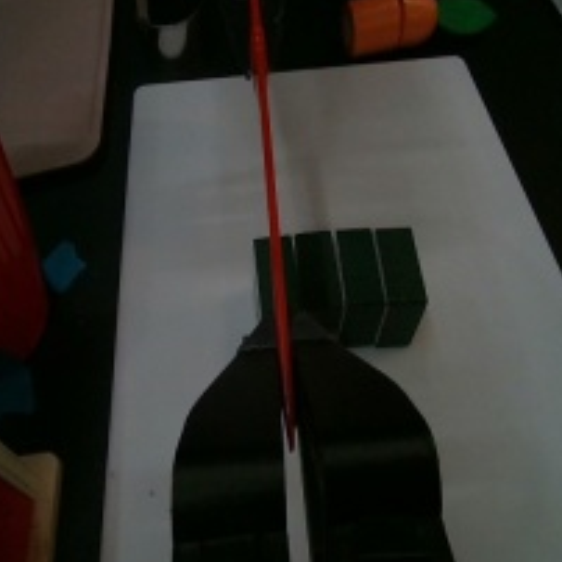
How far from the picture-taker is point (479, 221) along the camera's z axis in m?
0.29

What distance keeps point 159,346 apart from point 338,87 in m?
0.21

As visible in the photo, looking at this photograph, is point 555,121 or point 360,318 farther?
point 555,121

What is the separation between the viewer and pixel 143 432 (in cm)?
22.0

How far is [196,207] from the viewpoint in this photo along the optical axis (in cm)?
28.6

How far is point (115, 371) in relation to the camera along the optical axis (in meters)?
0.23

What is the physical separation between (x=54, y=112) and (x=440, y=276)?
12.14 inches

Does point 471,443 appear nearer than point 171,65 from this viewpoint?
Yes

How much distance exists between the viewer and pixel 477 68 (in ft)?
1.19

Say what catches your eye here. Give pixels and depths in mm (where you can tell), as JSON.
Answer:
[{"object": "sushi", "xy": [346, 287], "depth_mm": 222}, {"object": "knife", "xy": [271, 198]}]

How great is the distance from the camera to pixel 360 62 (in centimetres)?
37.0

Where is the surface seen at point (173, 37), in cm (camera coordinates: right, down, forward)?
(-9.0, -15.3, 35.1)

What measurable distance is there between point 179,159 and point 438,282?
0.19 m

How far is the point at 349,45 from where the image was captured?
1.219 ft

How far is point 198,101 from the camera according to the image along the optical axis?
331 millimetres

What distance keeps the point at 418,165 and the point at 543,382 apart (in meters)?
0.13

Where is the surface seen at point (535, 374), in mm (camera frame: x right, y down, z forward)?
(141, 39, 241)
